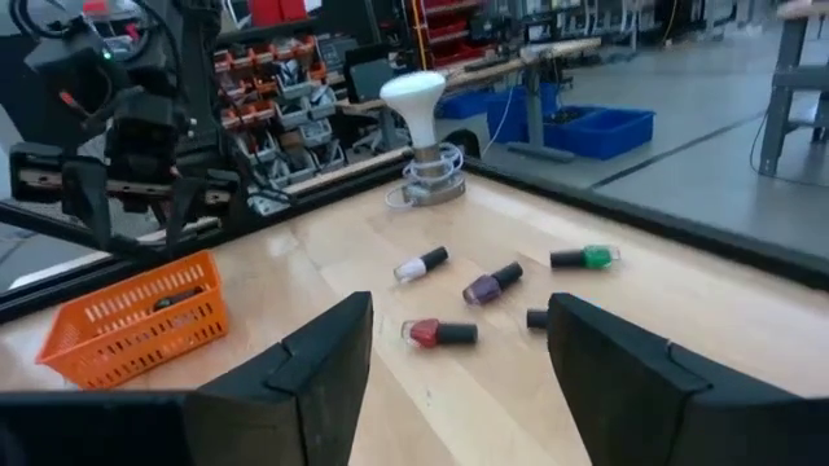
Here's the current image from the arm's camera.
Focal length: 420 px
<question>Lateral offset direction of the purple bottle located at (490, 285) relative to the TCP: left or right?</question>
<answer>That's right.</answer>
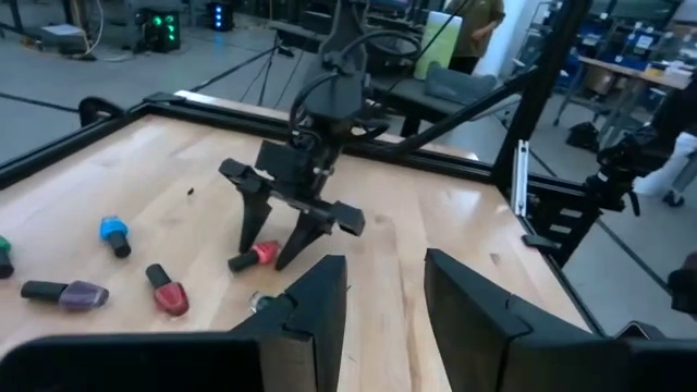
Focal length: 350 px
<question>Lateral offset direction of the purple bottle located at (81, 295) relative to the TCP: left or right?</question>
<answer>That's left.</answer>
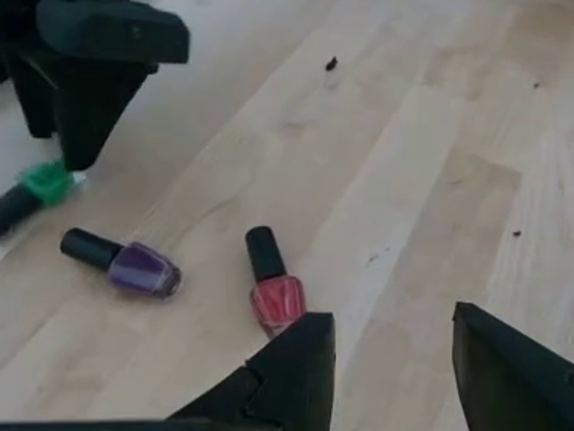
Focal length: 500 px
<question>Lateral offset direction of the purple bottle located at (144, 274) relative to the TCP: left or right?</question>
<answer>That's left.</answer>
